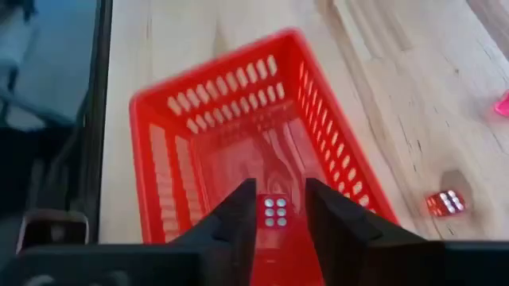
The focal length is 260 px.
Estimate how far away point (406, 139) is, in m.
0.170
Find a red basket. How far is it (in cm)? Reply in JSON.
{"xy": [242, 120], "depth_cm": 19.9}
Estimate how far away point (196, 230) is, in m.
0.063
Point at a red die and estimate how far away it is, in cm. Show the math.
Position in the image: (446, 202)
Edge pixels: (442, 191), (449, 214)
Size in the image = sqrt((449 - 442)^2 + (214 - 191)^2) = 24 px
Actual size: about 1.2 cm
Distance from the camera = focal length * actual size / size in the image = 260 * 1.2 / 24 = 13.0 cm
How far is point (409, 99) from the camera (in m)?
0.179
